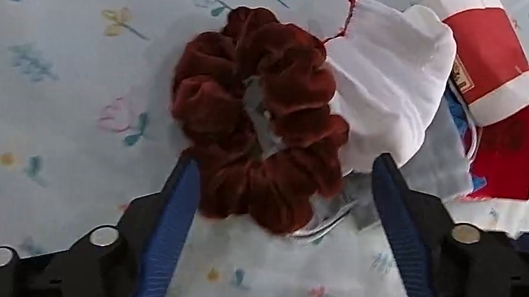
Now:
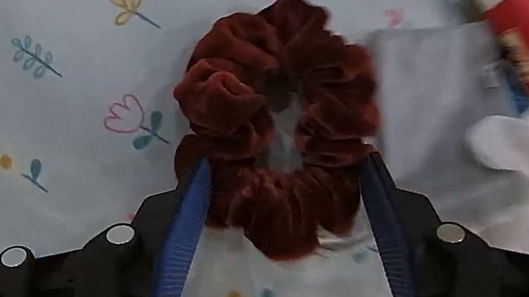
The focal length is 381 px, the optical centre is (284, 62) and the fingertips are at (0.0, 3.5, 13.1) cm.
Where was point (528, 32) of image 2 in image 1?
[465, 49]
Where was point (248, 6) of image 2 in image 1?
[223, 22]
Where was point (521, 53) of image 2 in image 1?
[459, 67]
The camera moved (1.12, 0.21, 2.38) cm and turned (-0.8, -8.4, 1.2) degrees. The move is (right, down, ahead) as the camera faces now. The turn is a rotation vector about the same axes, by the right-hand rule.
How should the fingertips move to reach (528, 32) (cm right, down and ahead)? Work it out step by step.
Match in image 1: (465, 49)
Lens distortion: too large to triangulate
Estimated depth ≈ 15.6 cm
Right of the camera ≈ 11.8 cm
Down from the camera ≈ -1.4 cm
From the fingertips = (right, down, depth) − fingertips = (11.8, -1.4, 15.6) − (0.0, 3.5, 13.1) = (11.8, -4.9, 2.5) cm
Would the fingertips close on that exact spot? no
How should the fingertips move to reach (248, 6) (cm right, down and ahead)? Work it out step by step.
Match in image 1: (223, 22)
Lens distortion: small
Without the rotation = (223, 22) rotated by (0.8, 8.4, -1.2) degrees = (278, 18)
Parallax in x = 278 − 248 = 30 px
Pixels from centre = 278 − 284 = -6 px
Depth = (focal length × move right − pixels from centre × move ahead) ÷ parallax = (381 × 1.12 − (-6) × 2.38) ÷ 30 = (426.72 − (-14.28)) ÷ 30 = 441 ÷ 30 = 14.7 cm
Right of the camera = (x − centre x) × depth ÷ focal length = (248 − 284) × 14.7 ÷ 381 = -1.4 cm
Down from the camera = (y − centre y) × depth ÷ focal length = (6 − 62) × 14.7 ÷ 381 = -2.2 cm
From the fingertips = (right, down, depth) − fingertips = (-1.4, -2.2, 14.7) − (0.0, 3.5, 13.1) = (-1.4, -5.7, 1.6) cm
Would the fingertips close on that exact spot? no
